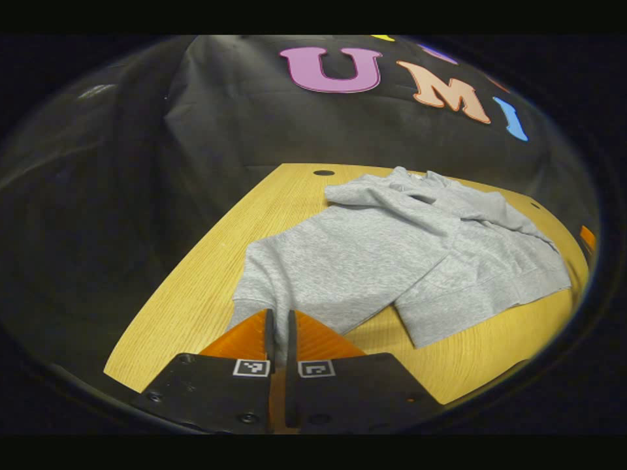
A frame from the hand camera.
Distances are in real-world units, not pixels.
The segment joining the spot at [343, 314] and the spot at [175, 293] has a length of 169 millimetres.
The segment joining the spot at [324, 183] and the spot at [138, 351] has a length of 497 millimetres.
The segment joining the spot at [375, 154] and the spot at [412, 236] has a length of 586 millimetres.
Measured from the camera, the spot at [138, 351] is 105 millimetres away.
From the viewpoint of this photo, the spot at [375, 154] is 721 millimetres away.
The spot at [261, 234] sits 275 millimetres from the camera.
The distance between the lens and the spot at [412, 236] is 262 millimetres.
